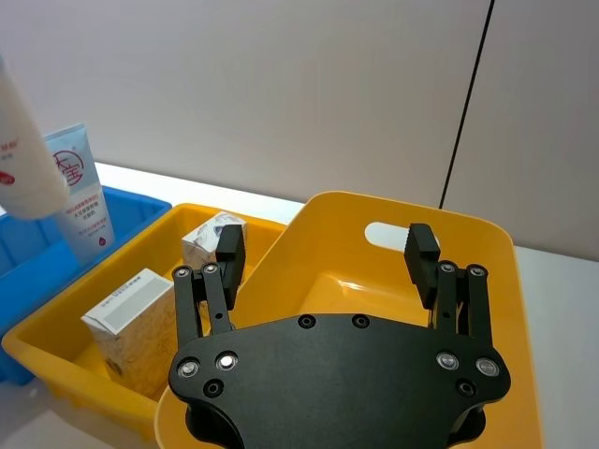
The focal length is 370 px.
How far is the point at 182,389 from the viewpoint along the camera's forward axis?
0.109 m

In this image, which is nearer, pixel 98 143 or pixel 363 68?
pixel 363 68

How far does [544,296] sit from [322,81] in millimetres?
388

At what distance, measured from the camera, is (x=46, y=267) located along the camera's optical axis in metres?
0.471

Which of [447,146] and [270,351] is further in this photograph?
[447,146]

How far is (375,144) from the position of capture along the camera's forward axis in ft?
1.656

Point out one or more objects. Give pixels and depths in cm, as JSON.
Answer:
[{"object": "rounded yellow basket", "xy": [504, 282], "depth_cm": 29.5}]

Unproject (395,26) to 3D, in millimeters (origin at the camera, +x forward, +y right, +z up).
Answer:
(425, 109, 229)

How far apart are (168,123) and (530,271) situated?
582mm

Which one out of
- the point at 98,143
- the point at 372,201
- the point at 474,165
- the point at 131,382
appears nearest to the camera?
the point at 131,382

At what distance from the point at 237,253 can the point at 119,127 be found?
595 millimetres

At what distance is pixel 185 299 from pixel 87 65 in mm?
617

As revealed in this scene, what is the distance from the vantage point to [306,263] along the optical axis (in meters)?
0.421

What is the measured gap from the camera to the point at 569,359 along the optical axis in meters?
0.373

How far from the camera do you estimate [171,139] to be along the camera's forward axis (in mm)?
624

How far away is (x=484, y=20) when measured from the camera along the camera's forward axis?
1.275 ft

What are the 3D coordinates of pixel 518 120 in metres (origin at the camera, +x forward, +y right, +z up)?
(0.422, 0.251, 0.120)

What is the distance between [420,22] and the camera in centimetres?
41.3
